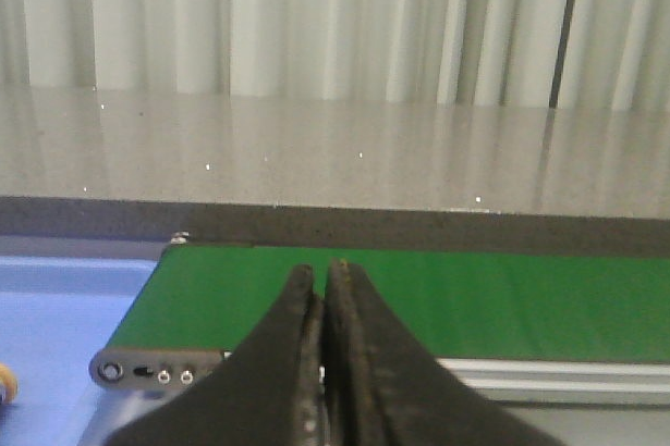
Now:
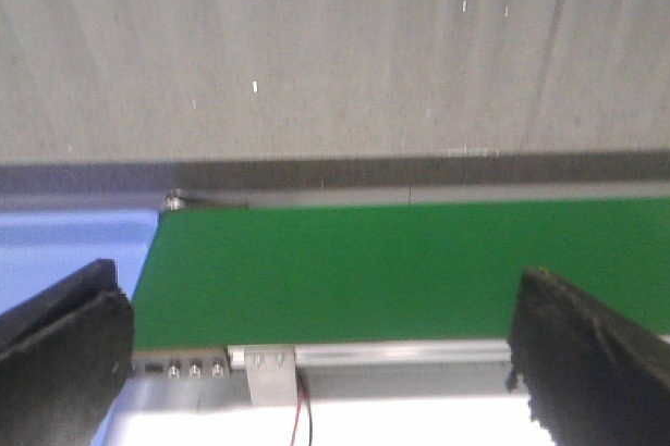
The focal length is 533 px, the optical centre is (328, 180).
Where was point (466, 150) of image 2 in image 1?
[469, 209]
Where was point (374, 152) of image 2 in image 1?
[379, 206]
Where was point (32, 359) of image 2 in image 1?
on the gripper
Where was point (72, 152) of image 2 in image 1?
[86, 192]
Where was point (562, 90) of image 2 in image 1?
[557, 176]
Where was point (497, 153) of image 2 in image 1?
[499, 213]
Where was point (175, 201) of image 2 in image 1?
[181, 239]
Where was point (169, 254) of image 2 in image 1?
[170, 277]
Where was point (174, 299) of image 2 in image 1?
[172, 311]
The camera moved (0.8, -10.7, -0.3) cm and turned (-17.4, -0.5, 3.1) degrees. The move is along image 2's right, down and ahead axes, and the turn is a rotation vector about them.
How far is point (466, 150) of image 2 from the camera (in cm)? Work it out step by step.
In image 1: (469, 209)
Lens distortion: small
Corrected for the turn = (469, 209) rotated by (17.4, 0.5, -3.1) degrees = (476, 36)
Shift in y = 36 - 150 = -114 px
Pixels from centre = 36 - 180 = -144 px
Depth = (focal length * move down - pixels from centre * move ahead) / shift = (533 * (-10.7) - (-144) * (-0.3)) / (-114) = (-5703.1 - 43.2) / (-114) = -5746.3 / (-114) = 50.4 cm
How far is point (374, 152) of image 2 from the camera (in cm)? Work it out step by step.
In image 1: (379, 206)
Lens distortion: small
Corrected for the turn = (379, 206) rotated by (17.4, 0.5, -3.1) degrees = (382, 38)
Shift in y = 38 - 152 = -114 px
Pixels from centre = 38 - 180 = -142 px
Depth = (focal length * move down - pixels from centre * move ahead) / shift = (533 * (-10.7) - (-142) * (-0.3)) / (-114) = (-5703.1 - 42.6) / (-114) = -5745.7 / (-114) = 50.4 cm
